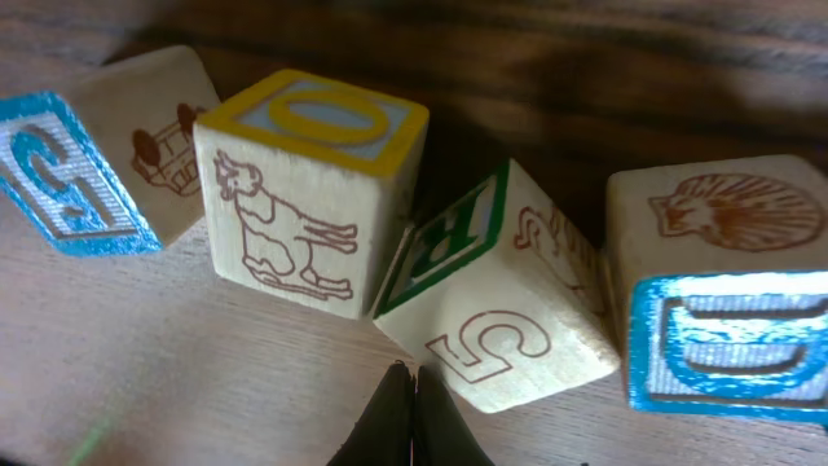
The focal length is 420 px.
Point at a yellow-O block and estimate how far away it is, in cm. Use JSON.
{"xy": [308, 144], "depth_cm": 6.0}
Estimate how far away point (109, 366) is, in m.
0.18
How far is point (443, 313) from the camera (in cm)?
6.7
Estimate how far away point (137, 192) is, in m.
0.07
